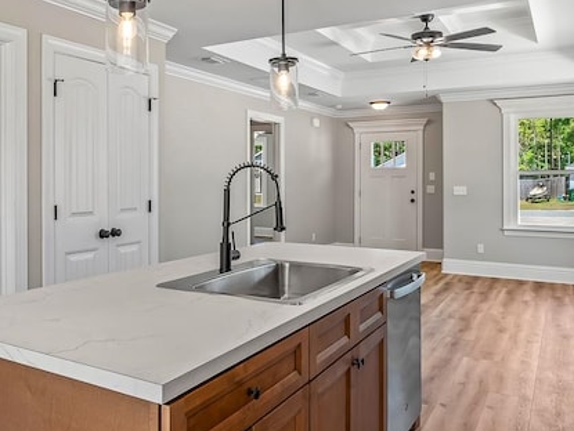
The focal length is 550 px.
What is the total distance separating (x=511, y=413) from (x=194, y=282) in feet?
6.81

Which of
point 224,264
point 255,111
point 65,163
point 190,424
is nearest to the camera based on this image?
point 190,424

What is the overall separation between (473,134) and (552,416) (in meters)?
4.75

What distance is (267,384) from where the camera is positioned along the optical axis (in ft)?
4.80

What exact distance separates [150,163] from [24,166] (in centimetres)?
108

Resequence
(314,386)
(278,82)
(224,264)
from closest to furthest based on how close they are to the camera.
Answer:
(314,386), (224,264), (278,82)

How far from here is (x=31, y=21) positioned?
2.95m

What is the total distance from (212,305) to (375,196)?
757cm

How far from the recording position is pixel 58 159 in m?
3.14

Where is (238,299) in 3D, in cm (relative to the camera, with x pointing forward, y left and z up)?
(174, 16, -26)

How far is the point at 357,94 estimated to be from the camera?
7.38 meters

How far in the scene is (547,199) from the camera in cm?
705

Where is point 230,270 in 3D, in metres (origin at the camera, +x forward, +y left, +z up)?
(2.24, 0.23, -0.22)

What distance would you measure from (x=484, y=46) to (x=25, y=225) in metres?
4.04

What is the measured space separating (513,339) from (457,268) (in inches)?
116

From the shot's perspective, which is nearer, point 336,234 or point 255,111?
point 255,111

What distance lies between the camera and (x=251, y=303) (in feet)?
5.55

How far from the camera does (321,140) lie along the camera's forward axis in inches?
341

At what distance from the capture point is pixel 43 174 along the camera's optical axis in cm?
306

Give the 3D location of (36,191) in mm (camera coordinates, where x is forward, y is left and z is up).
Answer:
(3024, 1436, 138)

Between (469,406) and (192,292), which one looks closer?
(192,292)

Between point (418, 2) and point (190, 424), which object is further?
point (418, 2)

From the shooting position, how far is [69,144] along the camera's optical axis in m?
3.21
